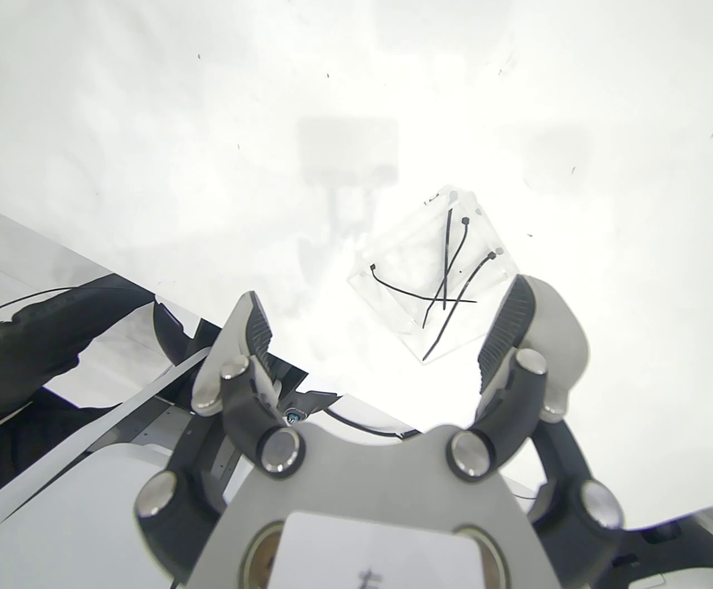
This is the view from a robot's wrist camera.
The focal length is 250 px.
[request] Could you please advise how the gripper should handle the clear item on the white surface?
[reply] Grip it gently by the edges.
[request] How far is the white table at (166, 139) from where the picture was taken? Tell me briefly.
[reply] In camera coordinates, the white table at (166, 139) has a depth of 17.2cm.
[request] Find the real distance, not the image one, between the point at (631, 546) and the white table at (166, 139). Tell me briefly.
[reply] The white table at (166, 139) lies at a distance from the point at (631, 546) of about 247.1cm.
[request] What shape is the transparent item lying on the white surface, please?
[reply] It is roughly square, turned so that it looks like a diamond.
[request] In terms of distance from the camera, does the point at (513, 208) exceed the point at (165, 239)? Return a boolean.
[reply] false
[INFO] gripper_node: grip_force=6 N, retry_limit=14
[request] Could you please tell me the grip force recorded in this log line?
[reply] The recorded grip force is 6 N.
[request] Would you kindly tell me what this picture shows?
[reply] A two-fingered robotic gripper is positioned over a white surface on which a clear, squarish item with thin black cable ties lies.
